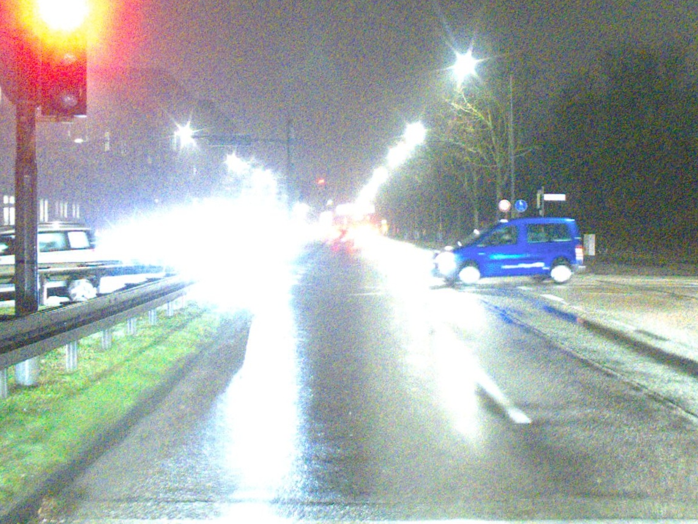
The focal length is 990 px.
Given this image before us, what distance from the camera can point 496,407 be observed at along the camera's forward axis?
353 inches

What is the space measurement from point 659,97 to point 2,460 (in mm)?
68644

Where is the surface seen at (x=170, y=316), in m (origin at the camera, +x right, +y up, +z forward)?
(-2.65, -0.77, 14.85)

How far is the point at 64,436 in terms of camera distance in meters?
6.59

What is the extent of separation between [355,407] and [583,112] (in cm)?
6811

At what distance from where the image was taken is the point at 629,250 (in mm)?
55443

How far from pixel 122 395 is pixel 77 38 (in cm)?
297

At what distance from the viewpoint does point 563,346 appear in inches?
531

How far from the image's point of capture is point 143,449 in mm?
7224

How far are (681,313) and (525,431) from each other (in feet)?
37.1

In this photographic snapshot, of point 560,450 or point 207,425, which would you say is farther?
point 207,425

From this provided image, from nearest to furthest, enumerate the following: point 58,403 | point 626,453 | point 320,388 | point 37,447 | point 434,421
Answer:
point 37,447 → point 626,453 → point 58,403 → point 434,421 → point 320,388

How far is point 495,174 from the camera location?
52714mm

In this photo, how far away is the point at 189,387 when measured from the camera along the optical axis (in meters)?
9.92

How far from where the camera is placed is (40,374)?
28.8 ft

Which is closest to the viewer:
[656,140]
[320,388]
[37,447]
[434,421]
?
[37,447]

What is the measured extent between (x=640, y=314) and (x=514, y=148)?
132 ft

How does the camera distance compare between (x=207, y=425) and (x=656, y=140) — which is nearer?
(x=207, y=425)

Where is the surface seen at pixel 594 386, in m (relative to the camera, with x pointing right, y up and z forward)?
(2.54, -1.22, 10.17)

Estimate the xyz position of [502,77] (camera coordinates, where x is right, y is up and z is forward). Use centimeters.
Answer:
(931, 1068, 5952)

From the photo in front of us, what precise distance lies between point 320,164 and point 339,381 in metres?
32.3

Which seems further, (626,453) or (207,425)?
(207,425)

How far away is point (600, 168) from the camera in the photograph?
75195 millimetres
